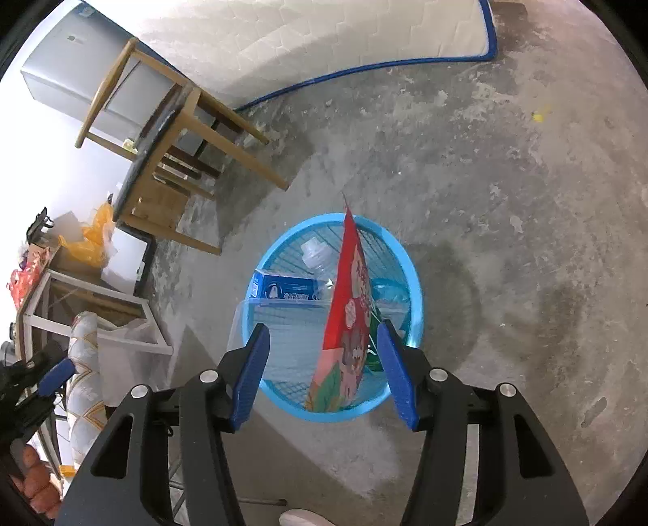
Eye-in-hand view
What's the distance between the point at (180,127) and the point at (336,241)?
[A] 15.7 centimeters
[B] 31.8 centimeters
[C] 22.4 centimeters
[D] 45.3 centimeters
D
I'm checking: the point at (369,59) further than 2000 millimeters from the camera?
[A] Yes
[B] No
B
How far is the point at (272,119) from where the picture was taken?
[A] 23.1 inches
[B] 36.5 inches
B
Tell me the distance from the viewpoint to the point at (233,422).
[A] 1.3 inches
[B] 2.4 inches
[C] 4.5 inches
B
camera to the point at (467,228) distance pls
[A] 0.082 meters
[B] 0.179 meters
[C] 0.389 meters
C
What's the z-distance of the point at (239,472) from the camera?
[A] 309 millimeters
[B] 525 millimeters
B
